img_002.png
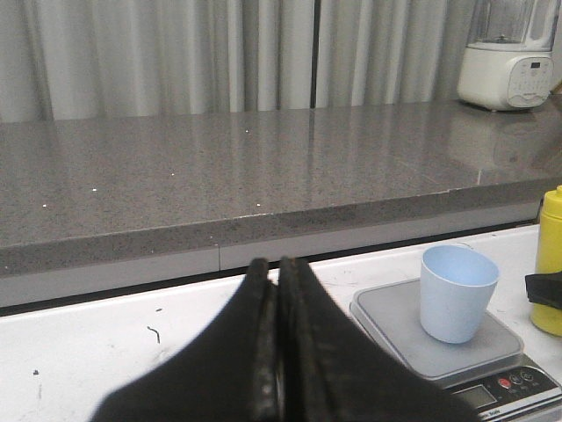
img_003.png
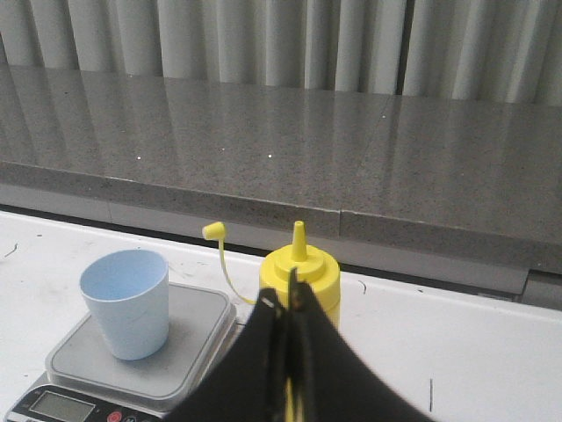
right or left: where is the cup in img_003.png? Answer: Left
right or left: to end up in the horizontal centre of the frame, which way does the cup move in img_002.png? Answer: Left
